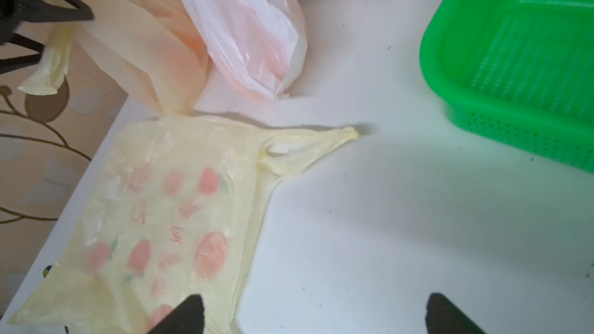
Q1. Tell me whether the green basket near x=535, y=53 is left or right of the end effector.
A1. right

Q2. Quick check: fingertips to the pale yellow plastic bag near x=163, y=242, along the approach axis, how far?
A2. roughly 219 millimeters

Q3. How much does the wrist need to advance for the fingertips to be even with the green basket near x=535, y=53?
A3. roughly 265 millimeters

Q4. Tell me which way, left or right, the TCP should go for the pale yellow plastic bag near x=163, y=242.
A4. left

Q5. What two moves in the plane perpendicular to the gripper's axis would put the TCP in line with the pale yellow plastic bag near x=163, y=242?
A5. 227 millimeters left; 163 millimeters down

